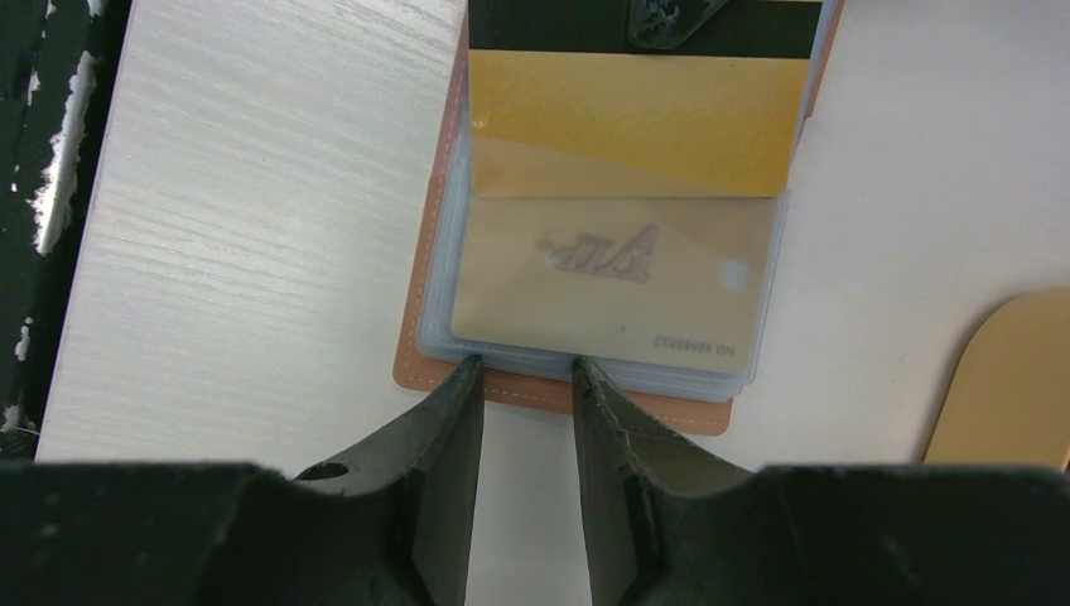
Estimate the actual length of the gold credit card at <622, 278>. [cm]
8.4
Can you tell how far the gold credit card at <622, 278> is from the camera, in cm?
14.5
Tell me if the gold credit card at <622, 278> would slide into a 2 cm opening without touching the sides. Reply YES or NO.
NO
